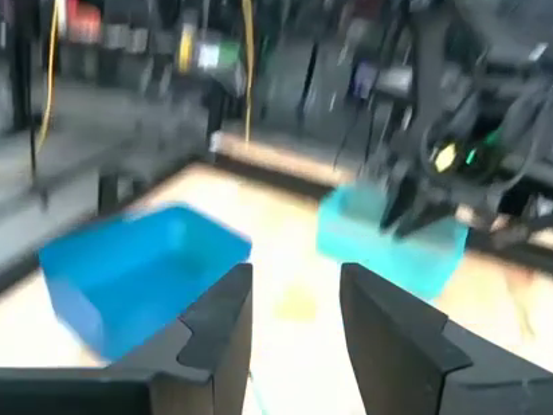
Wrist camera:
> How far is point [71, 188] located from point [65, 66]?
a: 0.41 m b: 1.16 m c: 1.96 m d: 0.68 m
c: 1.96 m
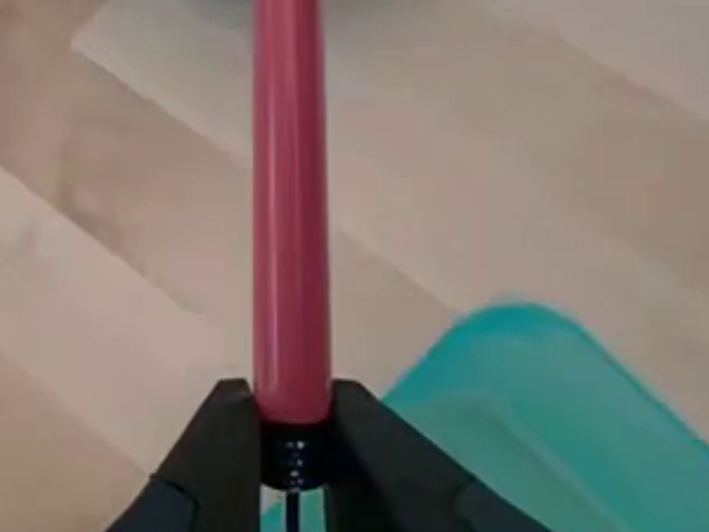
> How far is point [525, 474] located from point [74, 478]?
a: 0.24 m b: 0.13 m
b: 0.13 m
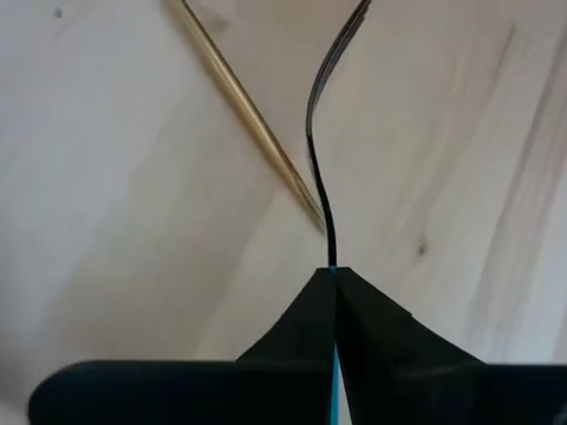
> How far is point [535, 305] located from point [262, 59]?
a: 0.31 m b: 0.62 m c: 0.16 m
c: 0.16 m
